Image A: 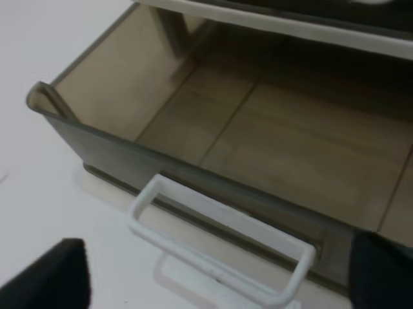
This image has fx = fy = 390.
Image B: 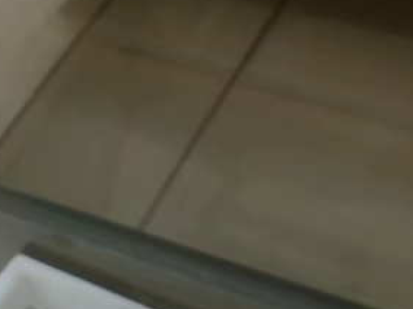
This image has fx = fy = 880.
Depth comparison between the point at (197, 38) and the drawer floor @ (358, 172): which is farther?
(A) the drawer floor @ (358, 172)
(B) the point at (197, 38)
(B) the point at (197, 38)
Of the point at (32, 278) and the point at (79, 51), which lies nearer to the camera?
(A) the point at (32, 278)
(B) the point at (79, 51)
(A) the point at (32, 278)
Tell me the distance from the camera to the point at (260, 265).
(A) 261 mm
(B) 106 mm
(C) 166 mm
(A) 261 mm
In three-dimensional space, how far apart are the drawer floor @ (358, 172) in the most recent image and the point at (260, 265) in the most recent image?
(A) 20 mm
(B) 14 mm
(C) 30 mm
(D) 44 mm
(D) 44 mm
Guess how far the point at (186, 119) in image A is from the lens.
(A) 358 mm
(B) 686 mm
(A) 358 mm
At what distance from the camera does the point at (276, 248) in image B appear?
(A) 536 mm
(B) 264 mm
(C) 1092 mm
(B) 264 mm
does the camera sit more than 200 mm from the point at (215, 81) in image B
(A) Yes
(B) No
(A) Yes
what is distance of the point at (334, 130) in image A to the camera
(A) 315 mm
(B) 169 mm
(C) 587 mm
(A) 315 mm
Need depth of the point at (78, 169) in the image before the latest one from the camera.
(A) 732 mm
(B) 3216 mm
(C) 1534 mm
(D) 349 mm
(D) 349 mm
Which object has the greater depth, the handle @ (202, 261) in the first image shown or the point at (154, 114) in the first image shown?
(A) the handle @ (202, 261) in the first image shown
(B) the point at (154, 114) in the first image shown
(B) the point at (154, 114) in the first image shown
